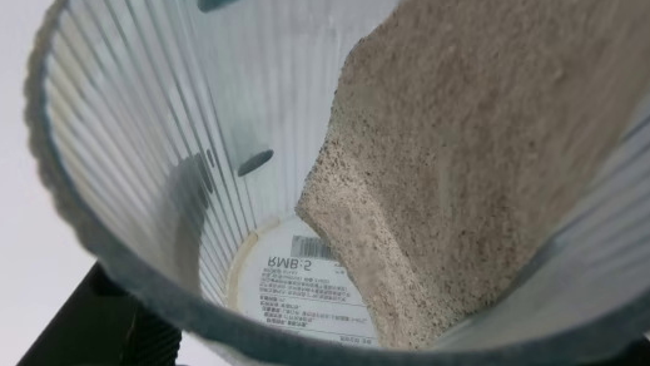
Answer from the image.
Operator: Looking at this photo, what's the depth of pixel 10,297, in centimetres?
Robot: The depth is 30.2 cm.
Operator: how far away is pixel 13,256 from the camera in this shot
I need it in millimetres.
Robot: It's about 306 mm away.
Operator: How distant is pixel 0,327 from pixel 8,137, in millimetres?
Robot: Around 156 mm, point to point.
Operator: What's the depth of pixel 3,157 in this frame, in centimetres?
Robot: 31.5 cm.
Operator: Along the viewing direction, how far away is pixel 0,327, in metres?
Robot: Roughly 0.299 m.
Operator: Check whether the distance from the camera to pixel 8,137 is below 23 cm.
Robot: Nope
